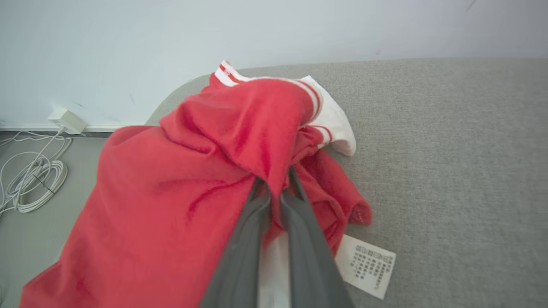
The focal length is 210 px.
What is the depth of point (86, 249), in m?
0.14
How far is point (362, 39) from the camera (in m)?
0.31
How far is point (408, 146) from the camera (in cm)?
14.5
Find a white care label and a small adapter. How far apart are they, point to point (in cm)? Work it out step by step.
White care label: at (367, 265), depth ≈ 11.3 cm
Small adapter: at (66, 121), depth ≈ 68.6 cm
Offset in the image plane ≈ 81.3 cm
Depth offset = 68.6 − 11.3 = 57.3 cm
Distance = √(offset in the image plane² + depth offset²) = √(81.3² + 57.3²) = 99.5 cm
